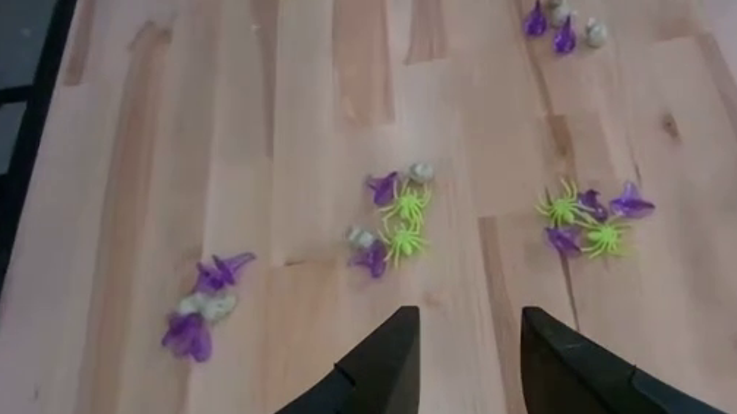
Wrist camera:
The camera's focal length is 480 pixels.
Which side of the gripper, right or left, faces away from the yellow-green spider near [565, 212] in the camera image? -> left
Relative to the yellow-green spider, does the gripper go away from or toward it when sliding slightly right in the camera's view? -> toward
